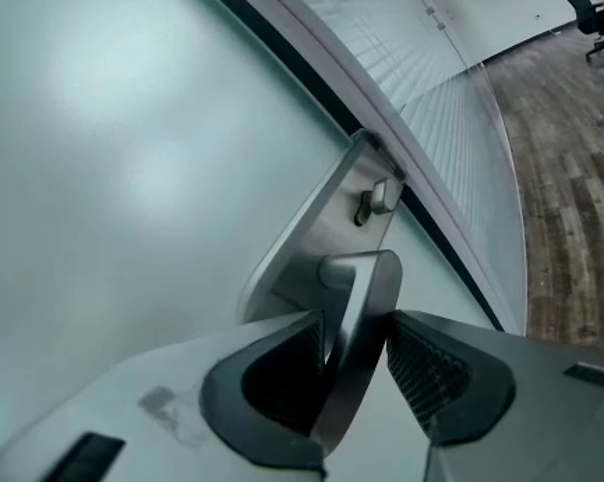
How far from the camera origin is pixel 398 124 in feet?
0.604

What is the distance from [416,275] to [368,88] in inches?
8.49

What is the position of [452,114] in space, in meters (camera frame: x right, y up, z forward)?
(0.360, 0.308, 0.369)

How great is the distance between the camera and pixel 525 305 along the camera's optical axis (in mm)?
577

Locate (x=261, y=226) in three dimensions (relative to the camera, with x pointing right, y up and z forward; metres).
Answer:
(-0.027, 0.009, 0.142)

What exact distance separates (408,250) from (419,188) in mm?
72

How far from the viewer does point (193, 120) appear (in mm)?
122

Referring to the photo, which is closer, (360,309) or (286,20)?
(360,309)

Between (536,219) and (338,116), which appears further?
(536,219)

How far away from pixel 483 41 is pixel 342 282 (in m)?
4.425

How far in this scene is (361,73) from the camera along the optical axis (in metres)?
0.163

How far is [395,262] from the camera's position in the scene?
3.92 inches

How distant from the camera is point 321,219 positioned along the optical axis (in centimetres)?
13.4

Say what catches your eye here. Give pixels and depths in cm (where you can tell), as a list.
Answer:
- black office chair (590,20)
- lever handle (356,328): 9.3 cm

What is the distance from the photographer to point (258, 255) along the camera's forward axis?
0.134 meters

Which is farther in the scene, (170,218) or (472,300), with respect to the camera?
(472,300)

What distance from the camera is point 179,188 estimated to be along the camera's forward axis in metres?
0.119

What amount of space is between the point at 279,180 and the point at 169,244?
0.271 feet
